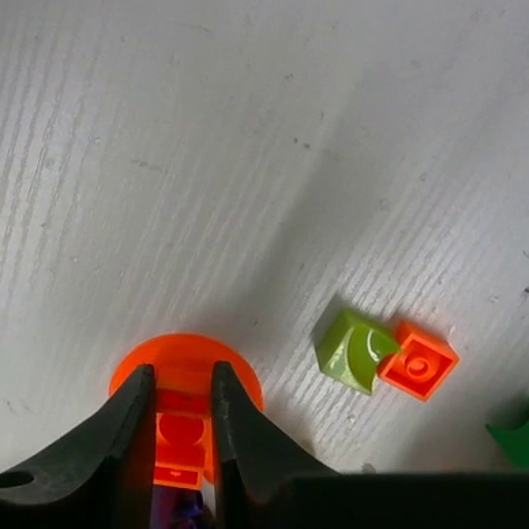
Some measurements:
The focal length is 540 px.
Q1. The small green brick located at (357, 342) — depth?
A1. I'd estimate 14.2 centimeters.

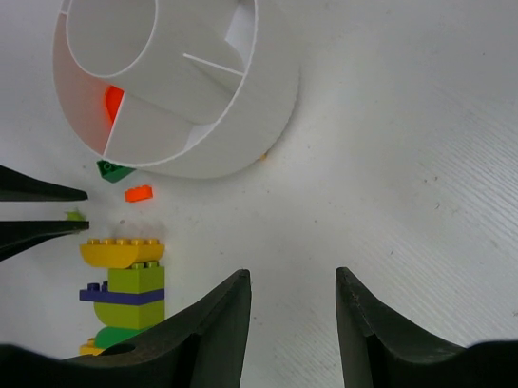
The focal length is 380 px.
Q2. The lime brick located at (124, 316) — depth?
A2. I'd estimate 30.2 centimeters.

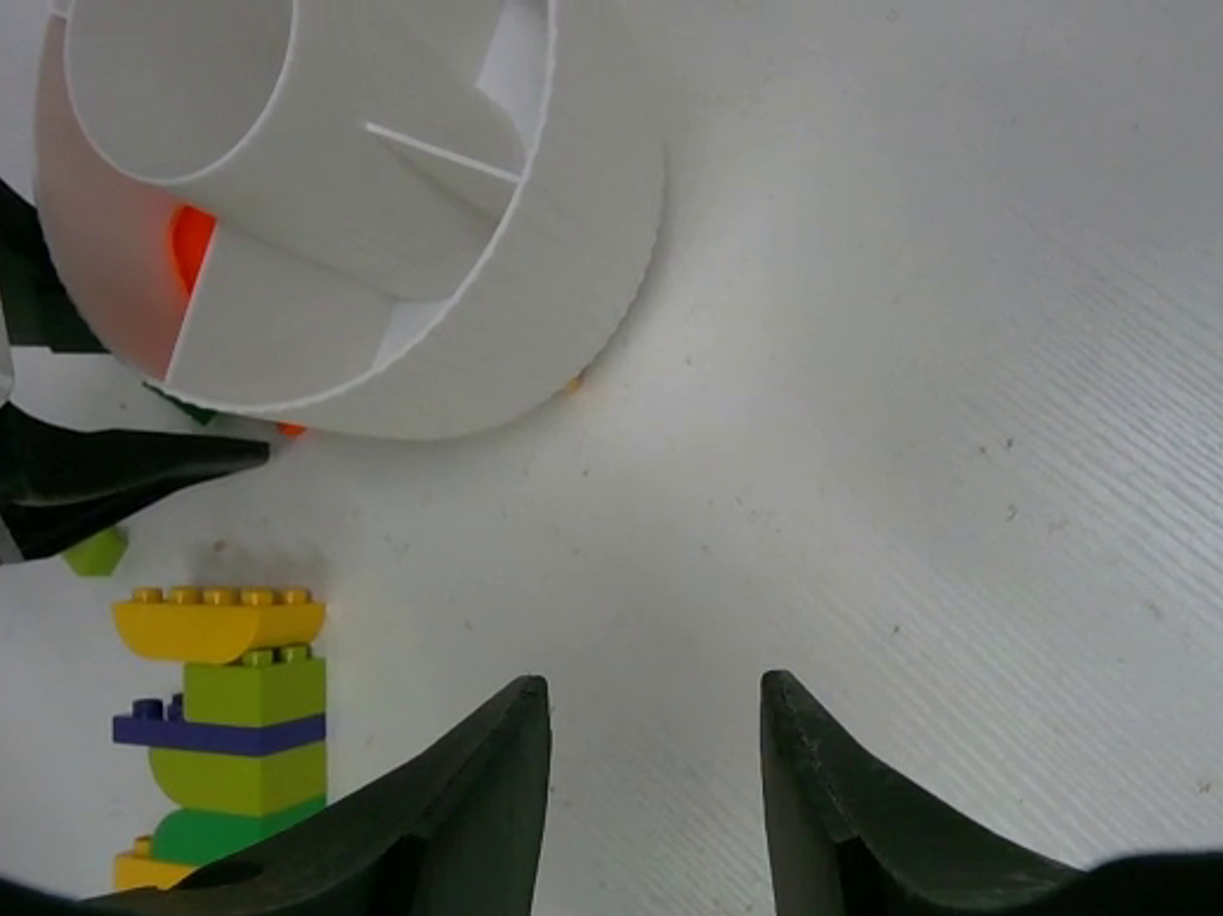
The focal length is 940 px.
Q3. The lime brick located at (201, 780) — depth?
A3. I'd estimate 30.3 centimeters.

